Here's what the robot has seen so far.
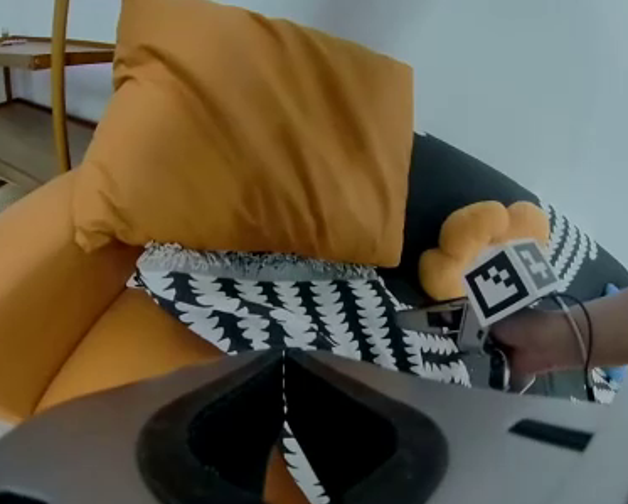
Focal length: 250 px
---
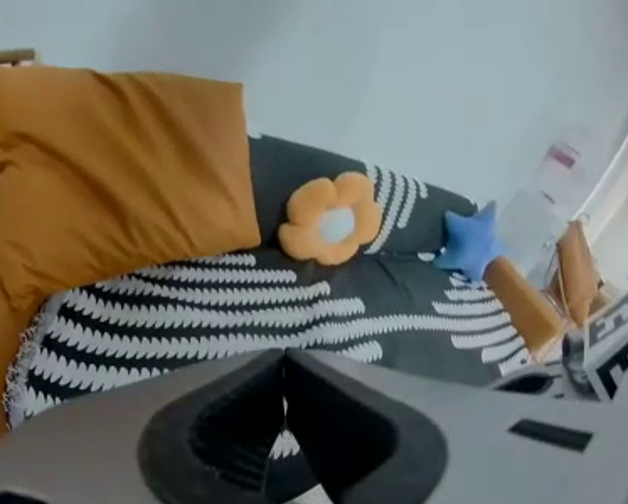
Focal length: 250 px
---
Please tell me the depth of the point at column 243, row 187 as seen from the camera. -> 531 millimeters, roughly.
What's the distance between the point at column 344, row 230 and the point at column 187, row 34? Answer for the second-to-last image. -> Around 328 millimeters.
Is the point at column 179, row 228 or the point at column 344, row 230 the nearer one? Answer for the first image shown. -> the point at column 179, row 228
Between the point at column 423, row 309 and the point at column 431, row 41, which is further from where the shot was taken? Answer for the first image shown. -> The point at column 431, row 41 is deeper.
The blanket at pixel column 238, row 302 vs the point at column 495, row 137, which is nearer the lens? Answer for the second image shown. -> The blanket at pixel column 238, row 302.
